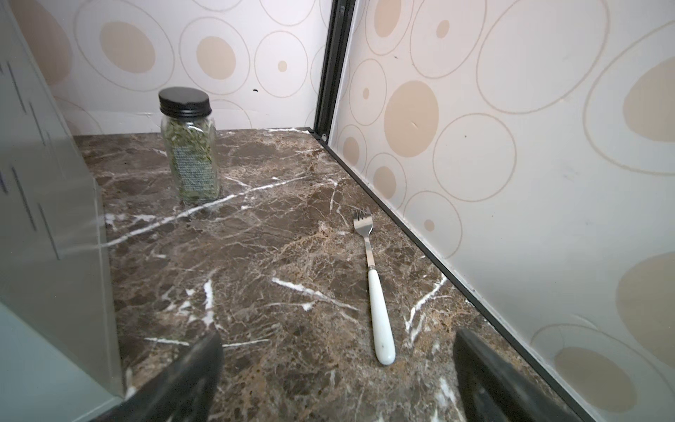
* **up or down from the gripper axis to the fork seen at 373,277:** down
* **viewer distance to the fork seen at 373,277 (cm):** 23.9
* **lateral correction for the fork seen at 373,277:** right
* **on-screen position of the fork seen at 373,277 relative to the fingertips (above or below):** above
